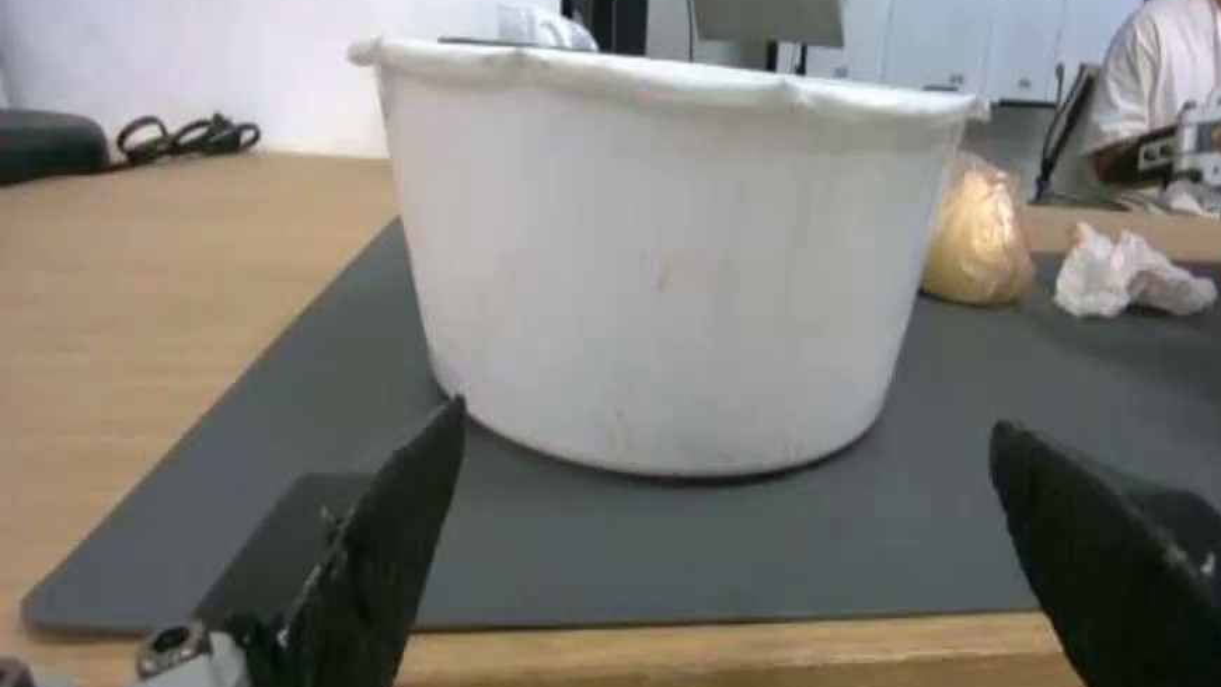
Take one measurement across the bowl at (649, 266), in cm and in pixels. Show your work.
True span ≈ 17.6 cm
Edge pixels: (406, 239), (914, 296)
Span in pixels = √((914 - 406)² + (296 - 239)²) = 511 px
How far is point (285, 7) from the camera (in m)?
0.704
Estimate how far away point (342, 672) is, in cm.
8.9
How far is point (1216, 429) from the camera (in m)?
0.296
